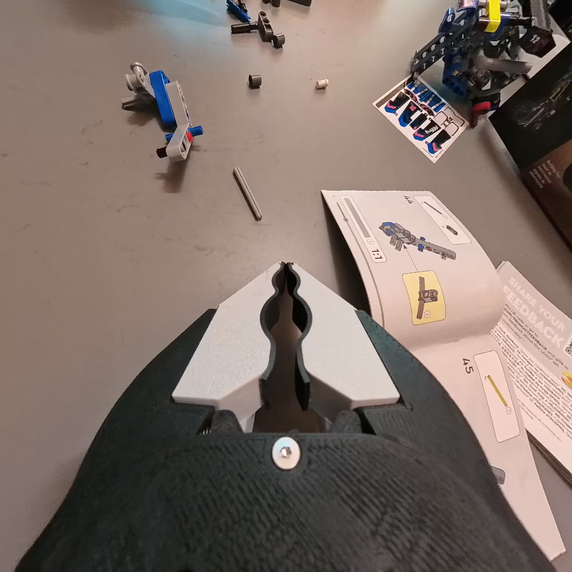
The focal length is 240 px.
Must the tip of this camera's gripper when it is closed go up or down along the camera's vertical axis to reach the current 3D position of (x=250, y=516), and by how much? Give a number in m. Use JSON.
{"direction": "down", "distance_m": 0.054}

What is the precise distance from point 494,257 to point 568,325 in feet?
0.250

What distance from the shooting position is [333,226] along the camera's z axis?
175 mm

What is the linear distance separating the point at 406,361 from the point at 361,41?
320 millimetres

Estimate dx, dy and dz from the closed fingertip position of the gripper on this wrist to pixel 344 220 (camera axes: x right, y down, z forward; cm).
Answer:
(4.1, -3.1, 1.3)

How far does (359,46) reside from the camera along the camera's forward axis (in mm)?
239

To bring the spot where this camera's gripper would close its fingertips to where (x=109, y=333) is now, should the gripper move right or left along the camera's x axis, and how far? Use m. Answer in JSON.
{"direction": "left", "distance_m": 0.091}

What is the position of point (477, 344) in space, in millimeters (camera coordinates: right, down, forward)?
(134, 41, 168)

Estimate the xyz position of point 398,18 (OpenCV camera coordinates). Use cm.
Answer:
(12.7, -30.0, 27.0)

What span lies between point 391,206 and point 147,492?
203mm

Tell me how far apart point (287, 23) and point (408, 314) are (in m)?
0.281

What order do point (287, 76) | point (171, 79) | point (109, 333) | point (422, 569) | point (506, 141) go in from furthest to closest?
point (506, 141) → point (287, 76) → point (171, 79) → point (109, 333) → point (422, 569)

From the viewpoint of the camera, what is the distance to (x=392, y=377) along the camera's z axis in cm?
6.9

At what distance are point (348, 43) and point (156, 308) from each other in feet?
0.988

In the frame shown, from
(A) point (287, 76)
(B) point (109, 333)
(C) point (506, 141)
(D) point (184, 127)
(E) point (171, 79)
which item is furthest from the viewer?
(C) point (506, 141)

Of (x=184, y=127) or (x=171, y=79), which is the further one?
(x=171, y=79)

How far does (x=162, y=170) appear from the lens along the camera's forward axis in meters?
0.154

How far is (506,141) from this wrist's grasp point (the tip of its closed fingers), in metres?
0.279

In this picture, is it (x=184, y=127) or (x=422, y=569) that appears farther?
(x=184, y=127)

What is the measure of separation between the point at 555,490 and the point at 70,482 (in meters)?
0.284

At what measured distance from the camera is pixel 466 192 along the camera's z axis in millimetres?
220

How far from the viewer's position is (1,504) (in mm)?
98

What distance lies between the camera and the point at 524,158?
23.7 centimetres

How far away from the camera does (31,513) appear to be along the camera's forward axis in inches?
3.89

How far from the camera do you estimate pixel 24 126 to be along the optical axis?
13.9cm

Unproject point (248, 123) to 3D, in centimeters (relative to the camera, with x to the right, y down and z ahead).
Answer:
(-2.8, -12.2, 18.1)

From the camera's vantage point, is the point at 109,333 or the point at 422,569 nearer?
the point at 422,569
